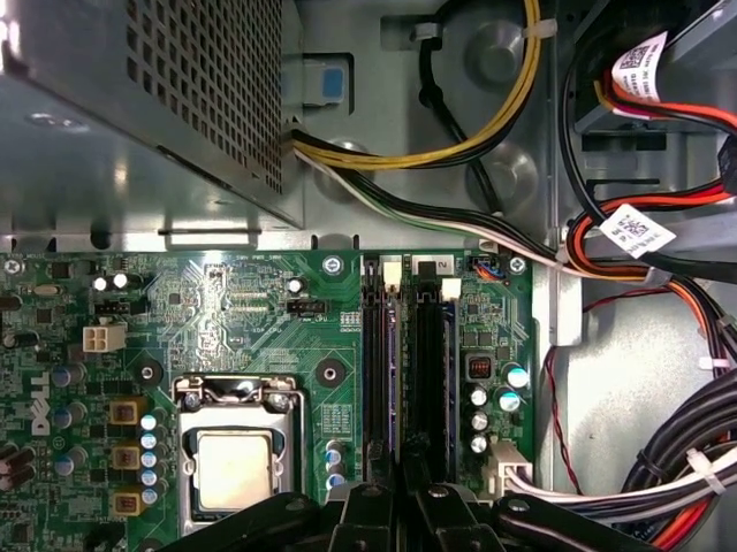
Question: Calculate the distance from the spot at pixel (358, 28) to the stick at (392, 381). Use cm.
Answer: 14.6cm

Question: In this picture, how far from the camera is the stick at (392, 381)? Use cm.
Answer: 15.8cm

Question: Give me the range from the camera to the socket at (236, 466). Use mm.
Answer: 178mm

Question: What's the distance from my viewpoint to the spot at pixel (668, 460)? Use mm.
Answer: 132mm

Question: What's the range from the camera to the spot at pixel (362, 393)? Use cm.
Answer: 16.1cm

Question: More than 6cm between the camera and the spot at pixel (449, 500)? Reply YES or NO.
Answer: YES

